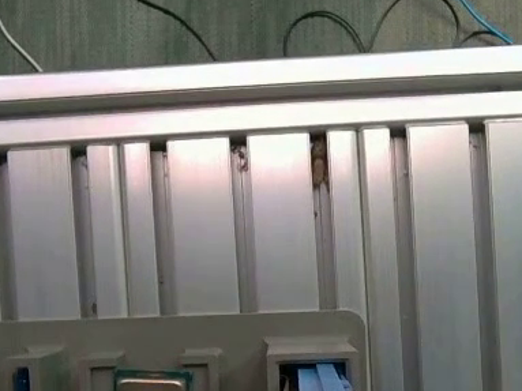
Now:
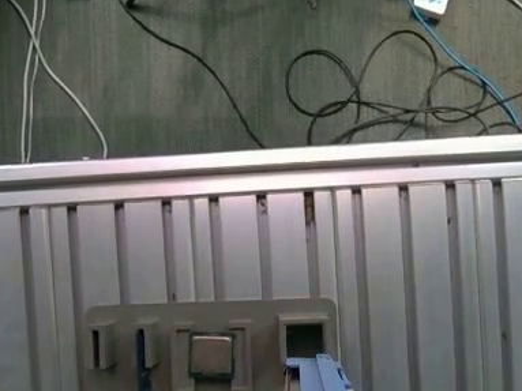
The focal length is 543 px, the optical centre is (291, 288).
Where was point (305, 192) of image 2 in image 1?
[313, 133]
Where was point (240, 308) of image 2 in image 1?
[202, 328]
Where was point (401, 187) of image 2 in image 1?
[472, 126]
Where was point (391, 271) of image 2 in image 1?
[457, 267]
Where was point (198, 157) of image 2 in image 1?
[131, 74]
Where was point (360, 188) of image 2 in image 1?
[405, 127]
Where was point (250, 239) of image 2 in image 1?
[219, 211]
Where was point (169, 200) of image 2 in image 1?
[84, 147]
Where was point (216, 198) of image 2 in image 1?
[162, 143]
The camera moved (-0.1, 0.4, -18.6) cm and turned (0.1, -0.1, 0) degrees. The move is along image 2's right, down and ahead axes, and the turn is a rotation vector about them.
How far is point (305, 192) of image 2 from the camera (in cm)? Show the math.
Match in image 1: (313, 133)
Lens distortion: small
Without the rotation = (313, 133) rotated by (-0.1, 0.1, 0) degrees = (314, 134)
Shift in y = 134 - 192 = -58 px
Pixels from centre = 134 - 288 = -154 px
Depth = (focal length * move down - pixels from centre * move ahead) / shift = (543 * 0.4 - (-154) * (-18.6)) / (-58) = (217.2 - 2864.4) / (-58) = -2647.2 / (-58) = 45.6 cm
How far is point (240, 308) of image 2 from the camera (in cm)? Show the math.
Match in image 1: (202, 328)
Lens distortion: small
Without the rotation = (202, 328) rotated by (-0.1, 0.1, 0) degrees = (203, 329)
Shift in x = 203 - 240 = -37 px
Pixels from centre = 203 - 291 = -88 px
Depth = (focal length * move right - pixels from centre * move ahead) / shift = (543 * (-0.1) - (-88) * (-18.6)) / (-37) = (-54.3 - 1636.8) / (-37) = -1691.1 / (-37) = 45.7 cm
